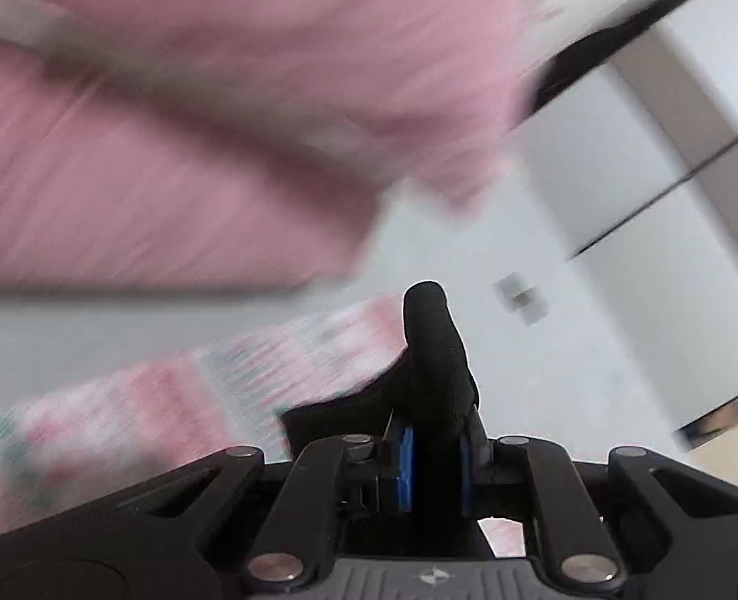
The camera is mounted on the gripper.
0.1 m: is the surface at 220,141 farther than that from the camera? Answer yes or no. yes
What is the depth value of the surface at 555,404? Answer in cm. 80.8 cm
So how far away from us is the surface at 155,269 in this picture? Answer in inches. 13.5 in
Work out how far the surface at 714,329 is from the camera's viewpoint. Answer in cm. 165.3 cm
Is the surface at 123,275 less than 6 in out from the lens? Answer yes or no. no
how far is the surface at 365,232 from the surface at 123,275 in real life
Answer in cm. 20.5 cm
